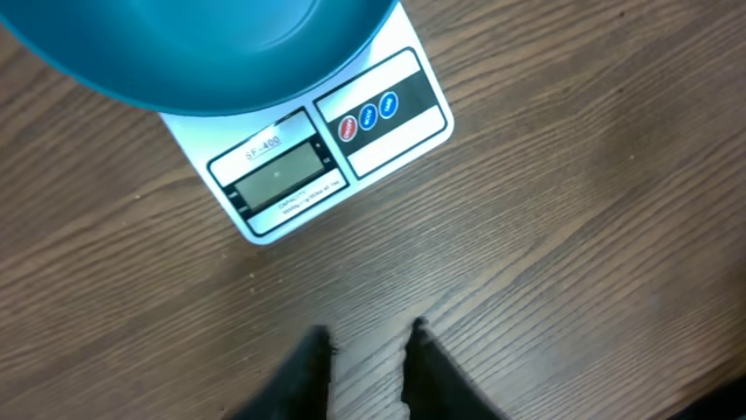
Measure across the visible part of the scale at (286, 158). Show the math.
Actual span: about 15.2 cm
Edges: (206, 183), (435, 76)
Span in pixels = sqrt((435 - 206)^2 + (183 - 76)^2) = 253 px
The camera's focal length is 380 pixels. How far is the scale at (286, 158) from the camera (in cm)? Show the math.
Depth = focal length * actual span / span in pixels = 380 * 15.2 / 253 = 22.8 cm
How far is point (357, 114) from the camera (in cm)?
22.8
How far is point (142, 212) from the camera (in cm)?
24.1
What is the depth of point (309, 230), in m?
0.257
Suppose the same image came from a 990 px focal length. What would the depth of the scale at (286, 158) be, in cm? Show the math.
Depth = focal length * actual span / span in pixels = 990 * 15.2 / 253 = 59.5 cm
